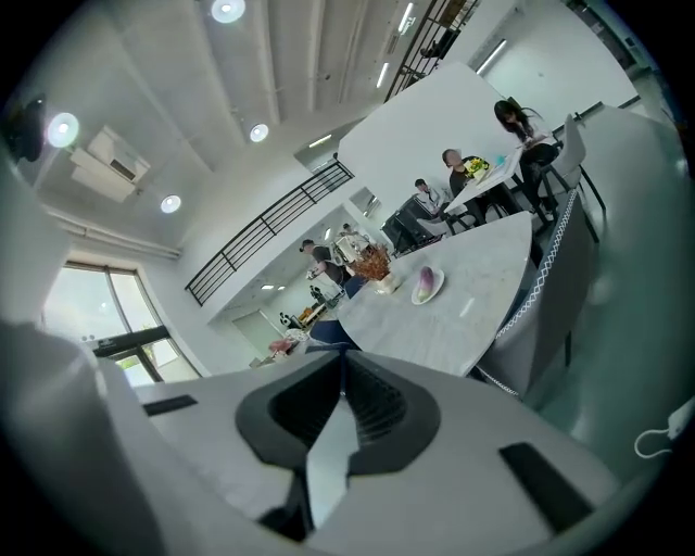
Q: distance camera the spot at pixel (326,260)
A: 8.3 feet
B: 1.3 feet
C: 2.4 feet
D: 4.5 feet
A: A
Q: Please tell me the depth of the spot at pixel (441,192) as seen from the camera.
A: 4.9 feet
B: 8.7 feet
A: B
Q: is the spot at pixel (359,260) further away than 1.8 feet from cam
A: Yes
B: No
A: A
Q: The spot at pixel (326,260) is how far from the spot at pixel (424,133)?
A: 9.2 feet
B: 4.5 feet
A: A
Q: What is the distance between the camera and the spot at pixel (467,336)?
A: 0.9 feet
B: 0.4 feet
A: A
